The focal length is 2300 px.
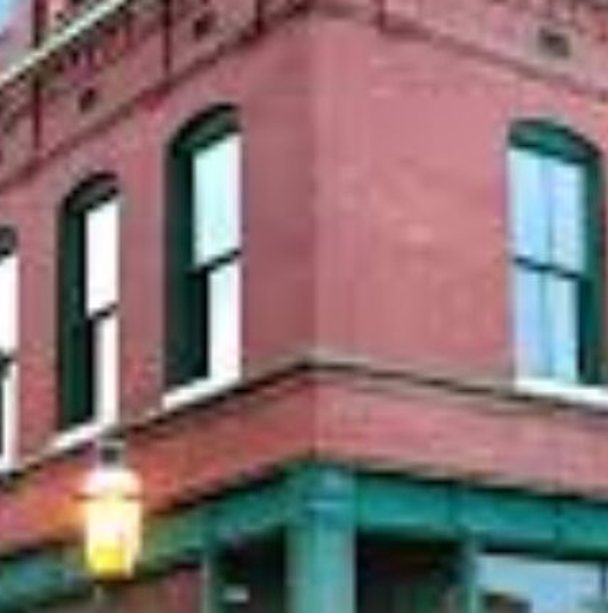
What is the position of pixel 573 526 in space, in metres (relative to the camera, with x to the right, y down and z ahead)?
(2.22, 1.81, 18.79)

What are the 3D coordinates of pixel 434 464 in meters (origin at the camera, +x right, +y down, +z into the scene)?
(1.01, 1.22, 17.71)

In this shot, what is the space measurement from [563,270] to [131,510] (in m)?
6.14

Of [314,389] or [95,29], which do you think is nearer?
[314,389]

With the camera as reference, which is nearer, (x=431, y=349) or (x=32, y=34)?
(x=431, y=349)

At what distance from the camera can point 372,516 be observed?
17.3 metres

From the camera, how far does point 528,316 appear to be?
19.1 meters

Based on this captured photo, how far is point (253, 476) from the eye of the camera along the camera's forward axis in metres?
17.7

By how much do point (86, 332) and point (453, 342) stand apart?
418 cm

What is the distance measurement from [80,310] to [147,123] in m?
1.94

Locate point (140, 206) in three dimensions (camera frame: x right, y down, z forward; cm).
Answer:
(-143, -87, 2014)

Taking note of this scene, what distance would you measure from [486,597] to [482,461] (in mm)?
1102

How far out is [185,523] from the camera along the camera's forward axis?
18.7 m

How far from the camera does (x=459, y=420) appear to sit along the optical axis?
59.1ft

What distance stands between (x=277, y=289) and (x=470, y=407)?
180 cm

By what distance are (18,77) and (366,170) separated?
5.39m

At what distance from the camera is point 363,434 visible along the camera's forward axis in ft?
56.9

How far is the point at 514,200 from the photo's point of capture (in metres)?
19.2

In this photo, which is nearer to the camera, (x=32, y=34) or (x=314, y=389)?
(x=314, y=389)

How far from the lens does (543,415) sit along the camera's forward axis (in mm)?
18654

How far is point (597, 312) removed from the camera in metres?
19.5
